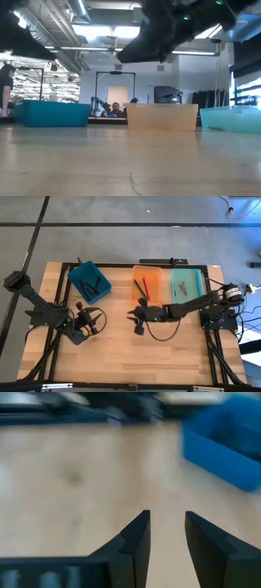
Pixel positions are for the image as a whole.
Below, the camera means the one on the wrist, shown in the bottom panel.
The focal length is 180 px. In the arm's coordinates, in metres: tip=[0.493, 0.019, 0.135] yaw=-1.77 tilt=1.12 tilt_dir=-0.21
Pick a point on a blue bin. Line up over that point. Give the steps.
Blue bin: pixel (242, 444)
Where the gripper would land: (160, 585)
Gap right in the picture ≈ 0.198 m
Gap up in the picture ≈ 0.301 m
Picture right, in the arm's axes = (cos(yaw), sin(yaw)) = (cos(-1.77), sin(-1.77)) = (-0.198, -0.980)
Picture up, in the arm's axes = (-sin(yaw), cos(yaw)) = (0.980, -0.198)
Move = gap right × picture right + gap up × picture up = 0.198 × (-0.198, -0.980) + 0.301 × (0.980, -0.198) = (0.256, -0.254) m
Goal = tip + move = (0.493, 0.019) + (0.256, -0.254) = (0.749, -0.235) m
Distance to move = √(0.256² + (-0.254)²) = 0.361 m
Lined up before the move (within 0.02 m)? 0.361 ≥ 0.02, so no
